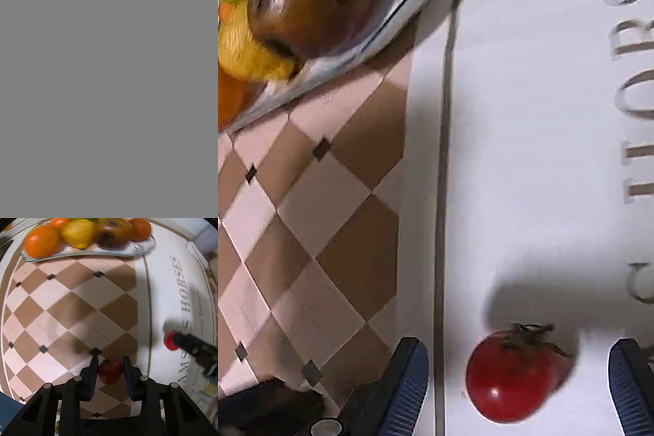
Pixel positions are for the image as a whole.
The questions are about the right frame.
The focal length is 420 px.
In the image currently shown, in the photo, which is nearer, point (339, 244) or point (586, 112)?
point (586, 112)

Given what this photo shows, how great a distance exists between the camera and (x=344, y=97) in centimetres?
22.4

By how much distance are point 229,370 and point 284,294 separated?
9.6cm

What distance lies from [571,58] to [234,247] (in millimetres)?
245

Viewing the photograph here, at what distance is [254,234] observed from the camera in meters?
0.257

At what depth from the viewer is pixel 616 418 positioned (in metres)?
0.116

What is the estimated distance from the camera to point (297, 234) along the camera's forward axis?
227mm

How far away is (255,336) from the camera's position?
9.54 inches

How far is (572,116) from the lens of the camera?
0.143 meters

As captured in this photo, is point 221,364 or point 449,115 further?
point 221,364

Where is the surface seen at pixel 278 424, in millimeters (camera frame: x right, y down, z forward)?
(-72, 86, 158)

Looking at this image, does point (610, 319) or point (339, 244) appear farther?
point (339, 244)

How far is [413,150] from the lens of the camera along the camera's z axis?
0.606 feet

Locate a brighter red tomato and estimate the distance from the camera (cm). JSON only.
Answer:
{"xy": [512, 377], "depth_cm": 11.5}

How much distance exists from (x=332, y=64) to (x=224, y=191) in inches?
6.07

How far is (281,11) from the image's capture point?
173 millimetres

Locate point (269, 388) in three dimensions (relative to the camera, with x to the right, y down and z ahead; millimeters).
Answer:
(-78, 74, 169)

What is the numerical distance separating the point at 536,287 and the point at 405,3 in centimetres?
13.0
